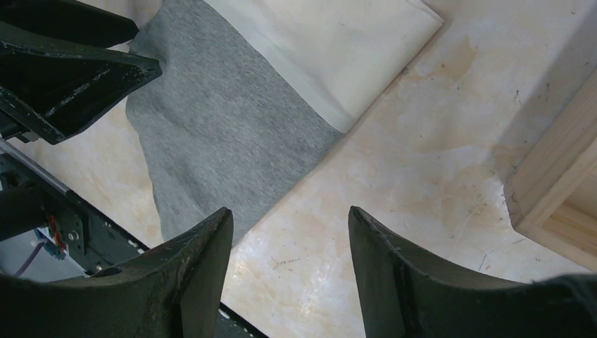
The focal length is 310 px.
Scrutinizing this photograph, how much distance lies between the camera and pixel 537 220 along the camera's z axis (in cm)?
11.3

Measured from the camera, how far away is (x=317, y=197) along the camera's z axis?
0.709ft

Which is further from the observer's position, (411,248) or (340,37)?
(340,37)

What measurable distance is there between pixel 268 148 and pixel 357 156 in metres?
0.066

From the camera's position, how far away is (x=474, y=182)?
165mm

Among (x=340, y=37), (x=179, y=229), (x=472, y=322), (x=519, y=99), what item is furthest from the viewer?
(x=179, y=229)

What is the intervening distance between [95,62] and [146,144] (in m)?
0.110

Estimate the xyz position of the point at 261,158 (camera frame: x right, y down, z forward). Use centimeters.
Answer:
(-2.8, -0.9, 22.7)

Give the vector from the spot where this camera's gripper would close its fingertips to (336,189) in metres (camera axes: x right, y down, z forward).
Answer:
(0.030, -0.008, 0.057)

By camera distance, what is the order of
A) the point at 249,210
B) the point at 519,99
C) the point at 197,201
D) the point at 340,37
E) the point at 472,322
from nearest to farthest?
the point at 472,322
the point at 519,99
the point at 340,37
the point at 249,210
the point at 197,201

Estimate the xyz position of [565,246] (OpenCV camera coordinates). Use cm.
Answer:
(9.8, 2.8, 11.1)

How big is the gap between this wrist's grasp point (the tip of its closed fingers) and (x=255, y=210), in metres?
0.100

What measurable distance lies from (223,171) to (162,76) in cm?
9.0

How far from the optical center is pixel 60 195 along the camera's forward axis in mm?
396

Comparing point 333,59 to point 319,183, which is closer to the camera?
point 333,59

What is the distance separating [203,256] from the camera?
0.098 metres

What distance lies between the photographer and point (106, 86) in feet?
0.668

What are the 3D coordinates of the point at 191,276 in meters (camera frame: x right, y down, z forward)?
(-0.031, 0.031, 0.089)

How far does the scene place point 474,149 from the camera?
6.30 inches

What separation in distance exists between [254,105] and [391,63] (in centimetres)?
9.8

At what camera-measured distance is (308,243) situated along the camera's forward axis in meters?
0.233

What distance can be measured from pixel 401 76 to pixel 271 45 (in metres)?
0.085

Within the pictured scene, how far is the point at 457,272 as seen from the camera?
75mm

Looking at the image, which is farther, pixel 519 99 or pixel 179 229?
pixel 179 229

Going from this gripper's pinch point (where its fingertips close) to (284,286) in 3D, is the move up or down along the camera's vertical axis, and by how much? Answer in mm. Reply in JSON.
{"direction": "down", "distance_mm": 78}

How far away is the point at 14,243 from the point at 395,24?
720 millimetres

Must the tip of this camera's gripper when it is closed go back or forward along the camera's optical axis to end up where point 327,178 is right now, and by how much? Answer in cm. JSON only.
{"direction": "forward", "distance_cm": 5.8}
